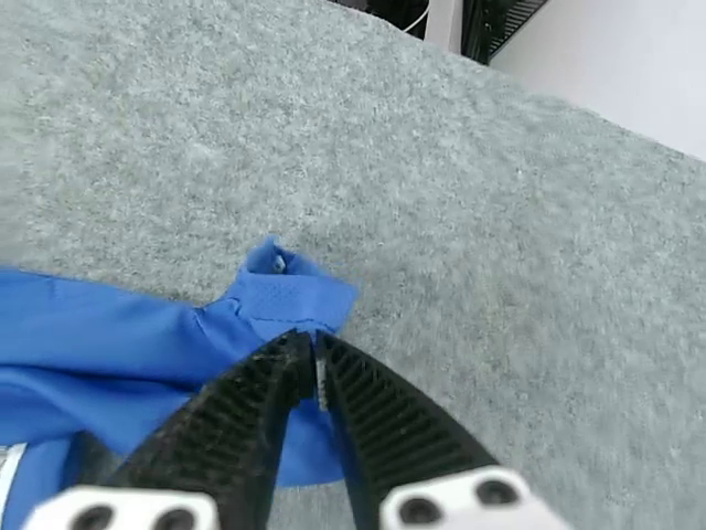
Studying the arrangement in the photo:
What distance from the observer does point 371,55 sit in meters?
0.28

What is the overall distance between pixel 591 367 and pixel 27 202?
297 millimetres

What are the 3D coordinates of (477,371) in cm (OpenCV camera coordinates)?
(6.8, 5.8, 26.2)

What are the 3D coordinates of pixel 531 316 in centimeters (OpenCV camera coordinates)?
(10.1, 3.1, 27.6)

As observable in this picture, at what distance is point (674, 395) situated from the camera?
0.936 ft

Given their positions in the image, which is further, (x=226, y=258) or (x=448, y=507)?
(x=226, y=258)

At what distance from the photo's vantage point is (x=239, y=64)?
0.26 meters

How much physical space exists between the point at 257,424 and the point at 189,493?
0.02 metres

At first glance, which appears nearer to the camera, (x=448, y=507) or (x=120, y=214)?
(x=448, y=507)

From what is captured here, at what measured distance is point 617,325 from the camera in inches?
11.29

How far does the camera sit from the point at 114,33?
0.25 meters

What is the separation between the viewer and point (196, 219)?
0.793 feet

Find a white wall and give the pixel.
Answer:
[617, 55]

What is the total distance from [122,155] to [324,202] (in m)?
0.10

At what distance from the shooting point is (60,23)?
0.810ft

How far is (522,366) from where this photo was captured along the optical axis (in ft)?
0.88

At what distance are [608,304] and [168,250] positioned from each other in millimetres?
241
